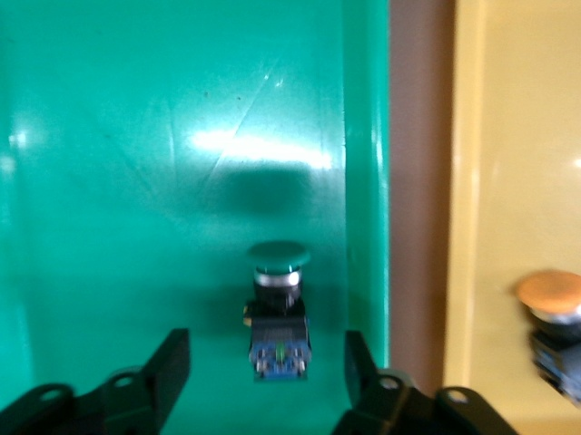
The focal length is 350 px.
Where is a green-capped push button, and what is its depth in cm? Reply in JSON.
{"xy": [279, 257], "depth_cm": 21.7}
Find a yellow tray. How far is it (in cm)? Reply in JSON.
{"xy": [517, 88], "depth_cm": 21.7}
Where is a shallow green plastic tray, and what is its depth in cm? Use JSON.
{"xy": [178, 133], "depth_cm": 21.3}
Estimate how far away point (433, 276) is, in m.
0.233
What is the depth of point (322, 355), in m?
0.238
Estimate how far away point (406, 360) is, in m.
0.241
